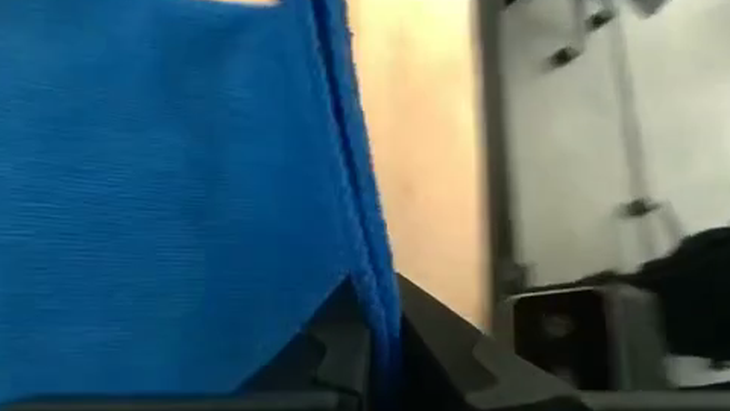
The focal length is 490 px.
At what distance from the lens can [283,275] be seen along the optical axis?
0.157 metres

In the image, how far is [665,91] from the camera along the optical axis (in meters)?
2.194

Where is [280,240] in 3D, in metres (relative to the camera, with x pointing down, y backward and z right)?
(0.011, -0.159, -0.028)

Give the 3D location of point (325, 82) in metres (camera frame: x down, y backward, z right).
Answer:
(-0.022, -0.089, -0.007)

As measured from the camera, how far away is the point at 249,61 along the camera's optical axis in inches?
6.54

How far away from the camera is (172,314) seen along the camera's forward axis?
0.137 m

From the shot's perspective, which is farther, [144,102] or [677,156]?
[677,156]

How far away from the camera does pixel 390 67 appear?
21.5 centimetres

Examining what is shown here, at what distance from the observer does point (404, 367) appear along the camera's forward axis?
8.0 cm

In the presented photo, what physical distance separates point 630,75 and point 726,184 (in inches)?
27.46

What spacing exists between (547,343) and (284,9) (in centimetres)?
15.3

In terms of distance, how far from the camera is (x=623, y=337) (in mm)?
164

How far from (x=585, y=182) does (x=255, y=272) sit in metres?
1.737

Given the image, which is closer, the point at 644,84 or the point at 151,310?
the point at 151,310

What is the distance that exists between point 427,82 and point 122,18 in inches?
5.09

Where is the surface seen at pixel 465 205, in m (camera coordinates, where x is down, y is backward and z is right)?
(0.000, -0.217, 0.043)

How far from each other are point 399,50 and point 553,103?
65.03 inches

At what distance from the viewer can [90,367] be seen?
123mm

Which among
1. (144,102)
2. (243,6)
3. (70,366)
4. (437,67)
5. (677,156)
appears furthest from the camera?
(677,156)

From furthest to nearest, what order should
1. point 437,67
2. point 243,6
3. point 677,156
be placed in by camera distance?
point 677,156
point 437,67
point 243,6

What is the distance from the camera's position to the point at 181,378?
0.440 ft

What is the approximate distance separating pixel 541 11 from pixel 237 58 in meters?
1.944

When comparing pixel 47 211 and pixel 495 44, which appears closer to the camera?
pixel 47 211
